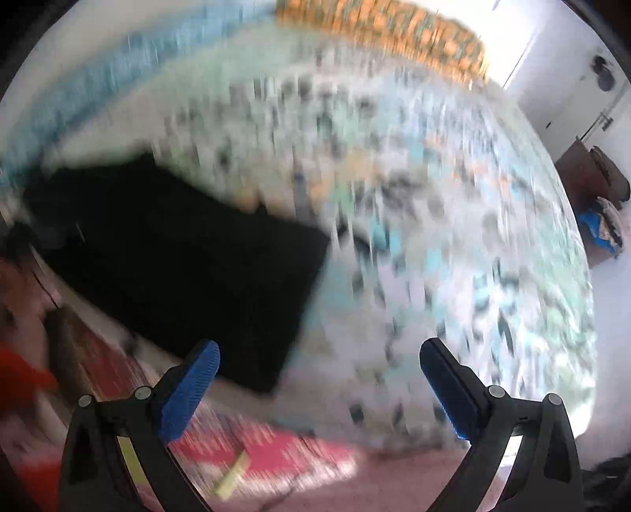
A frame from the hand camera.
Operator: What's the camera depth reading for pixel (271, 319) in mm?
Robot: ~228 mm
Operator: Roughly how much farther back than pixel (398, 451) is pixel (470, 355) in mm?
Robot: ~31 mm
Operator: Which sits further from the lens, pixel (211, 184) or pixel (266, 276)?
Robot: pixel (211, 184)
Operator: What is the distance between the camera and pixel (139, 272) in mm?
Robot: ~228 mm
